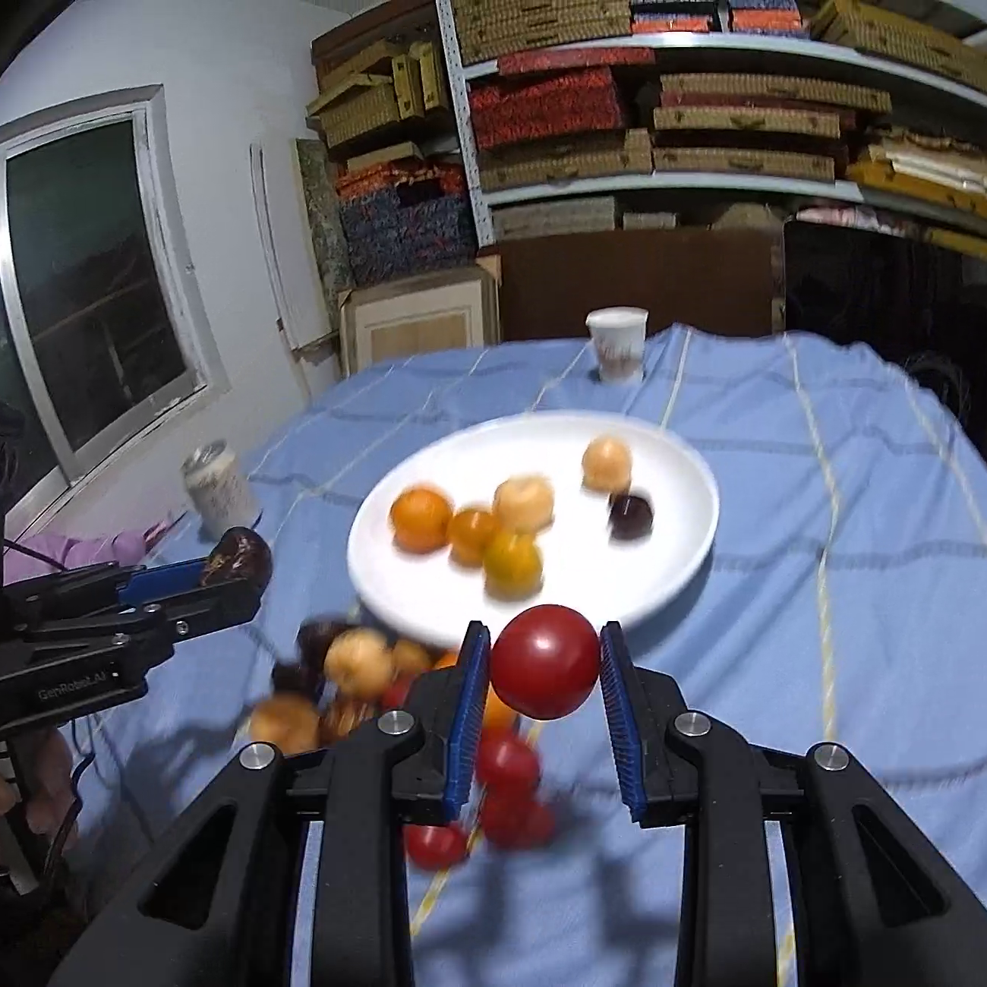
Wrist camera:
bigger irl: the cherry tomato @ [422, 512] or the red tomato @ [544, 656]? cherry tomato
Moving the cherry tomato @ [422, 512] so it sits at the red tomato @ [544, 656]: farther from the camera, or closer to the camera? closer
